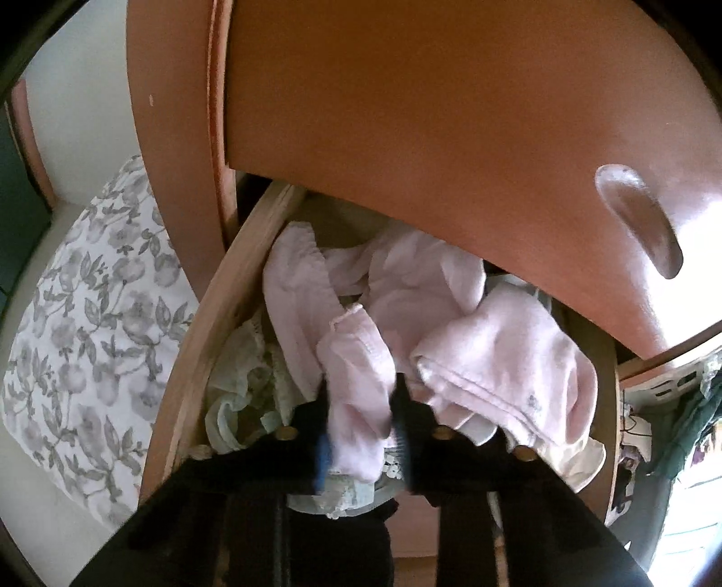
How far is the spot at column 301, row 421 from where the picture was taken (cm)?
approx. 8.7 centimetres

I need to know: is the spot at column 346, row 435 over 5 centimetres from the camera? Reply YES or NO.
YES

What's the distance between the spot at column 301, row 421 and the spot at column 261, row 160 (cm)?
approx. 10.3 centimetres

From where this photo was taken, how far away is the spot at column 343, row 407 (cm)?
approx. 9.6 centimetres

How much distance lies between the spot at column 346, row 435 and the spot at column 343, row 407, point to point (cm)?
approx. 1.1 centimetres

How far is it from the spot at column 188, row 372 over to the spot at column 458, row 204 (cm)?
approx. 13.1 centimetres

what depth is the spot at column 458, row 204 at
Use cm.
approx. 9.9 centimetres

